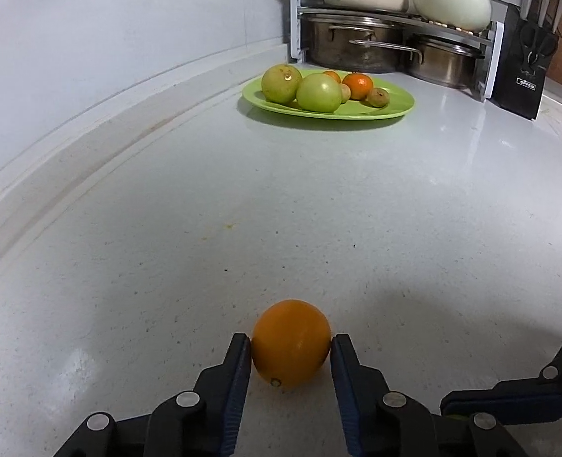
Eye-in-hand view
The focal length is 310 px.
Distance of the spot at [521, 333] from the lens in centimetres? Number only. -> 12.8
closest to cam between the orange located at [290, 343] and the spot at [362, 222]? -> orange located at [290, 343]
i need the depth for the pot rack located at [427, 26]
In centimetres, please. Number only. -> 41.7
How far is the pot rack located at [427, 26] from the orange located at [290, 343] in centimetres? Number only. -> 57.6
